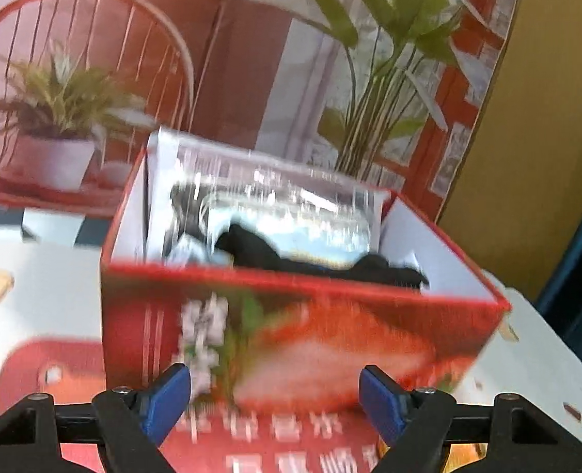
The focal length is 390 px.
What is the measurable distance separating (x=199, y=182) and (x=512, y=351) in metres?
0.44

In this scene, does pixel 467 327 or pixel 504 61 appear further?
pixel 504 61

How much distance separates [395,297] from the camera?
0.23m

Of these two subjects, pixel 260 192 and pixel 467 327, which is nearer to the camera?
pixel 467 327

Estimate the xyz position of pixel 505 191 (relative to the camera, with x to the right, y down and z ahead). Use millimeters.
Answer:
(408, -95, 648)

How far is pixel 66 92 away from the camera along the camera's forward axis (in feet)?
1.53

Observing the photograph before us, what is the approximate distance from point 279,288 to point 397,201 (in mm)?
273

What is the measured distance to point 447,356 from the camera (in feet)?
0.91

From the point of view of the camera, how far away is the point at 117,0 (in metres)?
0.42

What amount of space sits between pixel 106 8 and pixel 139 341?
1.555ft

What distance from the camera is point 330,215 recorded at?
1.301 feet

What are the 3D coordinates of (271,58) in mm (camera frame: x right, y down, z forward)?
(-26, -264, 523)

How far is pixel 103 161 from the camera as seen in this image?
0.54m

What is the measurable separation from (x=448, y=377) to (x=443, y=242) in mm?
130

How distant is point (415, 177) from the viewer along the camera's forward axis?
2.189 ft

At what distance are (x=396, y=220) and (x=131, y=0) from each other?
0.46m

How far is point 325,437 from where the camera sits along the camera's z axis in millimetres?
264

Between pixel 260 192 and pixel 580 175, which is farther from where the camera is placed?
pixel 580 175

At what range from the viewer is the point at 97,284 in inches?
13.43

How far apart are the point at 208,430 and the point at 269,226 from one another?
0.20m

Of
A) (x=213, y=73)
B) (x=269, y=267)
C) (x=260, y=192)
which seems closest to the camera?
(x=269, y=267)

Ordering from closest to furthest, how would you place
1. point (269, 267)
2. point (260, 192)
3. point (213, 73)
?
point (269, 267) < point (260, 192) < point (213, 73)

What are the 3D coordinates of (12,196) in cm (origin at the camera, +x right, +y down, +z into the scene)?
(-46.1, -8.0, 51.5)
